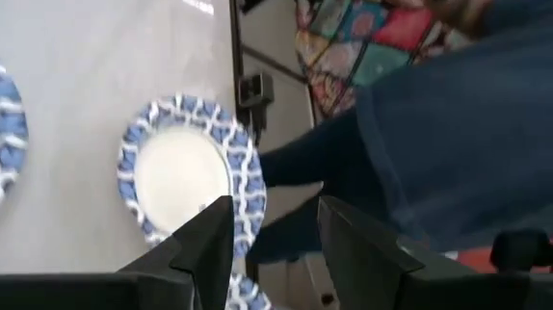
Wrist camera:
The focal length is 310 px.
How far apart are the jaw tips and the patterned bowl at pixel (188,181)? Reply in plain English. The straight-line distance between the gripper tips and the patterned bowl at pixel (188,181) is 24.7cm.
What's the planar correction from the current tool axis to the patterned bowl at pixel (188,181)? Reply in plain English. Aligning the claw with the patterned bowl at pixel (188,181) in gripper coordinates takes 7.7cm to the left and 8.7cm down.
